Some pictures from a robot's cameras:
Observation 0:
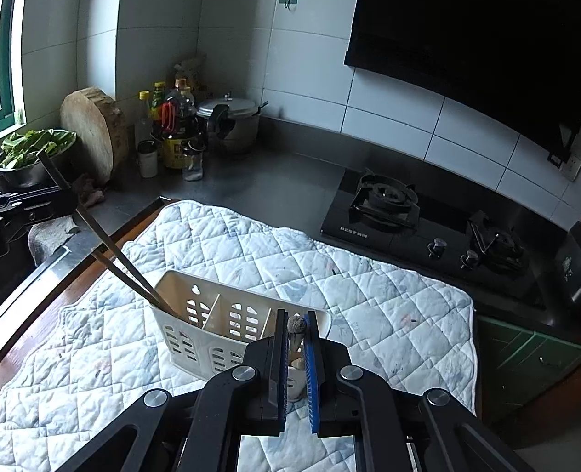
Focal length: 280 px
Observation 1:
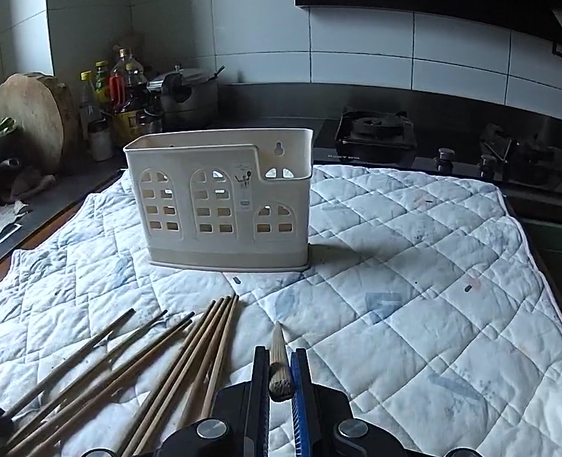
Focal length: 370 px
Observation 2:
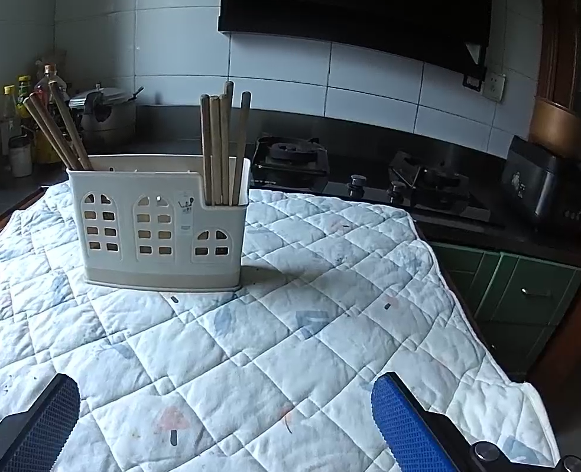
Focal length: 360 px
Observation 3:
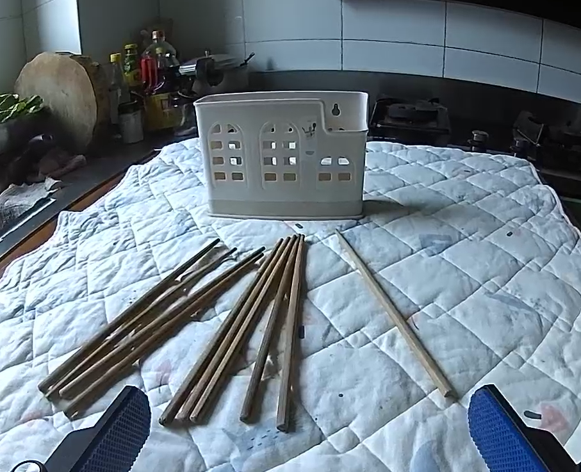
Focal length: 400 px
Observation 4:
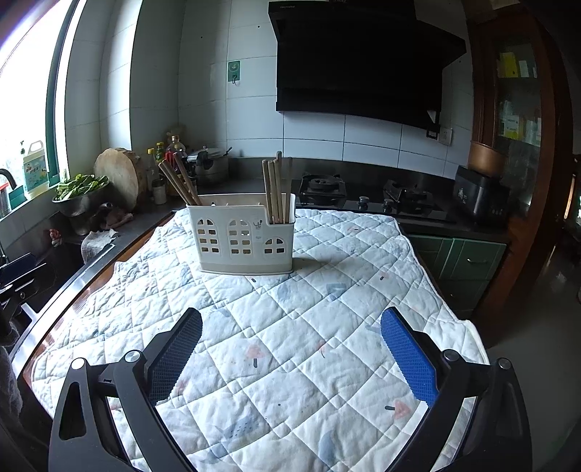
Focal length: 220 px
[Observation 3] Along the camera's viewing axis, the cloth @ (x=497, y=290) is 32.9 cm out.
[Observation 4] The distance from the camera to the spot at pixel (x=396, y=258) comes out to 48.1 cm.
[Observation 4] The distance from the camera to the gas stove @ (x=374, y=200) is 93.7 cm.
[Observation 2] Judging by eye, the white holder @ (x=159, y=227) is 35.9 cm from the camera.
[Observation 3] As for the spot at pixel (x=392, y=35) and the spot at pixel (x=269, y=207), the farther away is the spot at pixel (x=392, y=35).
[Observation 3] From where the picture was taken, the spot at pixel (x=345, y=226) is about 44.3 cm away.
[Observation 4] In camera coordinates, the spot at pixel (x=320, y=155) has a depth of 113.8 cm.
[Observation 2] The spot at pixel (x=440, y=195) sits 95.8 cm from the camera.
